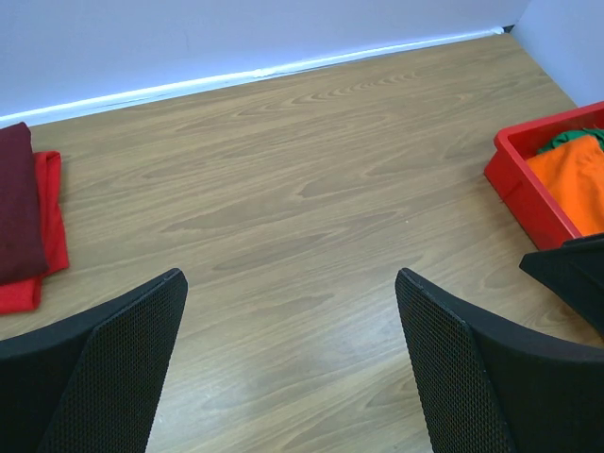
Between the surface at 209,34 and the surface at 534,305, the nearer to the camera turns out to be the surface at 534,305.
The direct distance between the surface at 163,92 and the surface at 178,426 works out to 48.7 cm.
Measured from the camera, the surface at 148,356 is 11.5 cm away.
